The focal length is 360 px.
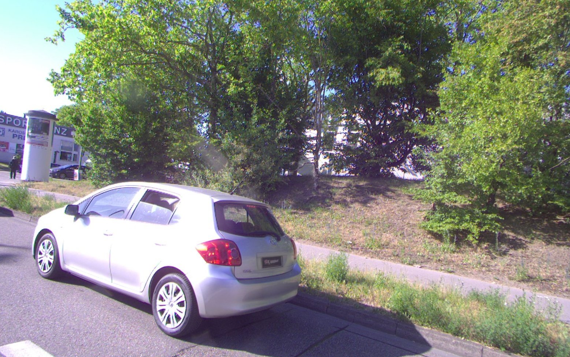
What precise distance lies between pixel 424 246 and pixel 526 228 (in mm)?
2926

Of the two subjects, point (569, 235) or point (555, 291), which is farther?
point (569, 235)

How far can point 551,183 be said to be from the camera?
8.96 meters

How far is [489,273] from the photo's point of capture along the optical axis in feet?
26.1

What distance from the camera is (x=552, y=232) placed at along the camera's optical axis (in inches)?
375

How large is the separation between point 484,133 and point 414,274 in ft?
12.5

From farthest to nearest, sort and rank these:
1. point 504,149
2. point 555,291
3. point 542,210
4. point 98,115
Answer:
point 98,115 > point 542,210 > point 504,149 > point 555,291

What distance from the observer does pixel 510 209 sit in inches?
431

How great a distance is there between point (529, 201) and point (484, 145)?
6.19ft

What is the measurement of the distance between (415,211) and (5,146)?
5457cm

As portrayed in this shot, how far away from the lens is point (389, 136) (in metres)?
14.4

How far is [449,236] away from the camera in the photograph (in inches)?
369

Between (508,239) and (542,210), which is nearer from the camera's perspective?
(508,239)

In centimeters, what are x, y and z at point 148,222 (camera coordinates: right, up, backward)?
(-169, -53, -449)

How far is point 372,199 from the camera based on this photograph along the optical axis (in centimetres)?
1308

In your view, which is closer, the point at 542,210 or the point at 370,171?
the point at 542,210

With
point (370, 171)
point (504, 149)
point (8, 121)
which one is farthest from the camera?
point (8, 121)

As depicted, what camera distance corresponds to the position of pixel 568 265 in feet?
26.8

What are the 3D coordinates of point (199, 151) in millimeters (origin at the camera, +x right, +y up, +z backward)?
(-3517, 1043, -14926)

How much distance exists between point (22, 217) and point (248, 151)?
24.3ft

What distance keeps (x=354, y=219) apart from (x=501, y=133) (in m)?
4.94

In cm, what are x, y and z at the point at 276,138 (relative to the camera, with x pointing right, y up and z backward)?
(-37, 163, -1576)

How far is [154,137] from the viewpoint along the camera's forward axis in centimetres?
1657
